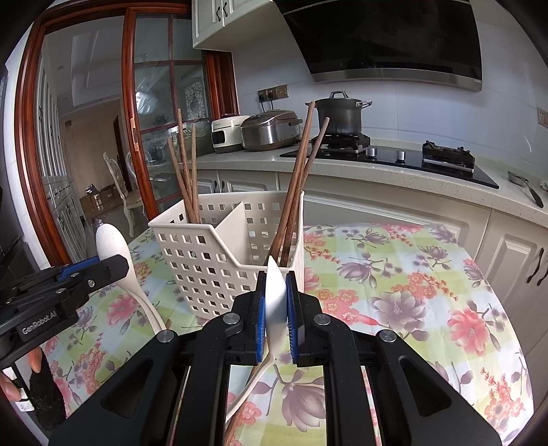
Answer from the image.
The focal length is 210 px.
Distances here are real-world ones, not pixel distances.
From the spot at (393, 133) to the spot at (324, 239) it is 88.5 cm.
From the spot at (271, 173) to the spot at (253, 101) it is 93.1 cm.
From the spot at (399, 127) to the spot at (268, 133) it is 69.5 cm.
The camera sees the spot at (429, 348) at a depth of 16.7 cm.
